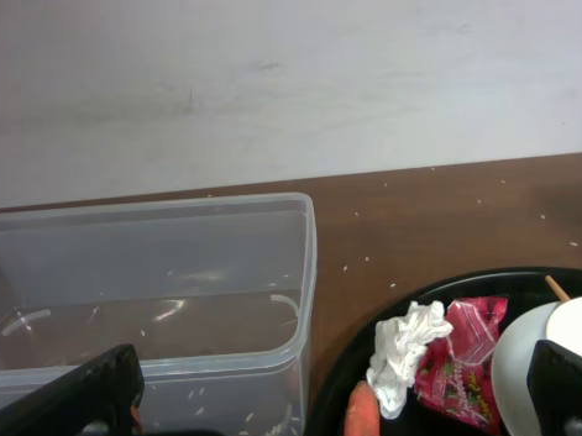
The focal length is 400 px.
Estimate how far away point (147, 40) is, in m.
0.517
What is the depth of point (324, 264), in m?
0.420
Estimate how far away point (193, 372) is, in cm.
19.4
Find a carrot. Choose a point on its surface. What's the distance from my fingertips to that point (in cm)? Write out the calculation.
Where the fingertips would meet: at (333, 365), depth ~ 9.5 cm
Carrot: at (362, 418), depth ~ 24.7 cm
Ahead = object depth - fingertip depth = 24.7 - 9.5 = 15.2 cm
Right of the fingertips ~ 1.7 cm
Down from the fingertips ~ 8.7 cm
Distance = sqrt(ahead**2 + right**2 + down**2) = sqrt(15.2**2 + 1.7**2 + 8.7**2) = 17.6 cm
